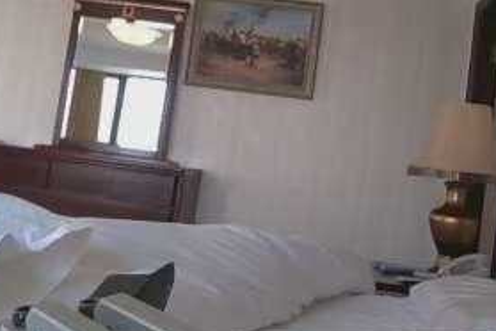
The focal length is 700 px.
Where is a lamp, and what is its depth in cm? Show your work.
Location: (461, 155)
Opposite edges: (440, 110), (478, 234)
Apparent span = √((478 - 440)² + (234 - 110)²) = 130 px
Real span ≈ 53.4 cm
Distance from the camera = focal length · real span / apparent span = 700 · 53.4 / 130 = 287.5 cm
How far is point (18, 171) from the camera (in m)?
3.79
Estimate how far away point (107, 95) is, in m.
4.25
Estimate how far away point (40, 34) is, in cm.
431.1
